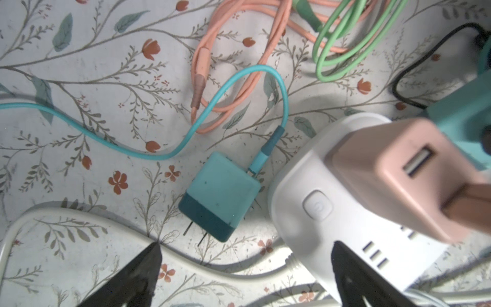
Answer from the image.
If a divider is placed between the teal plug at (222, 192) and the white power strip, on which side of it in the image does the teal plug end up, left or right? Left.
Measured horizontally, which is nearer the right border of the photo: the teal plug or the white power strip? The white power strip.
